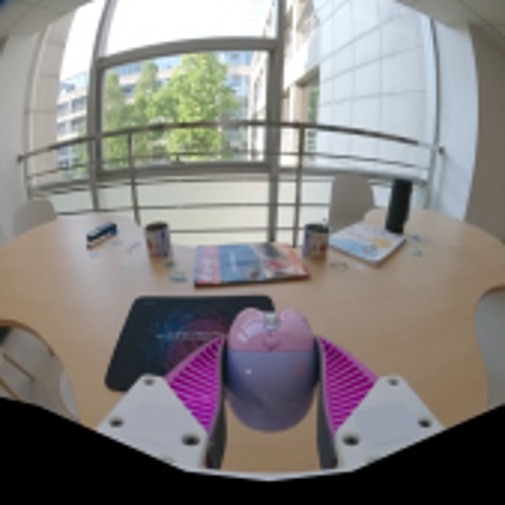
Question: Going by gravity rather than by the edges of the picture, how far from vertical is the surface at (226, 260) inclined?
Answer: About 89 deg

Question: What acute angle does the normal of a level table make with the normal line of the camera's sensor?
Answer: About 63 deg

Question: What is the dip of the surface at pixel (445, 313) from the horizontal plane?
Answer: About 0 deg

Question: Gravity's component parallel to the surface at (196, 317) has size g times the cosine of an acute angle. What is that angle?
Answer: About 90 deg

